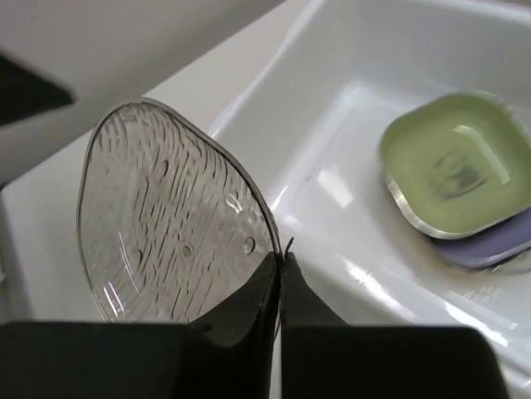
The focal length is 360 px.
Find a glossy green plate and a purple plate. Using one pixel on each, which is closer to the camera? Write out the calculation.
Glossy green plate: pixel (464, 168), depth ≈ 38.0 cm
Purple plate: pixel (480, 250), depth ≈ 33.7 cm
Comparison: 33.7 < 38.0
Closer: purple plate
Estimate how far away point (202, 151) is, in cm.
16.9
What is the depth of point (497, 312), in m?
0.376
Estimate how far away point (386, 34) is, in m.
0.442
